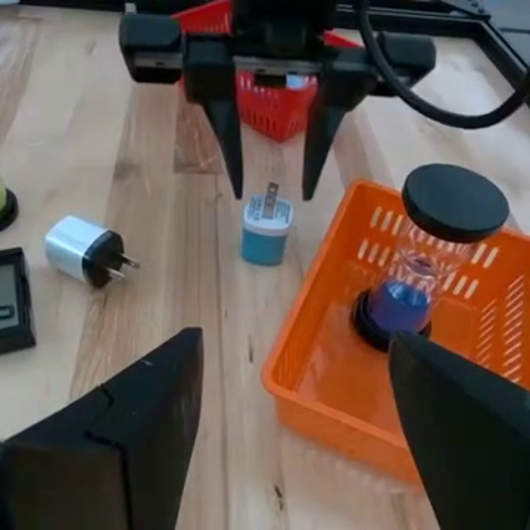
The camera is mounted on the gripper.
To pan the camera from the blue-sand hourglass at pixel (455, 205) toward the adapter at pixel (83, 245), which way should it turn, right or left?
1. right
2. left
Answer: 2.
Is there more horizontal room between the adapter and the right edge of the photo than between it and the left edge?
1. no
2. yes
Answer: 2.
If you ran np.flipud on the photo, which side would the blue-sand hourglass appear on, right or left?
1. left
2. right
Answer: 2.
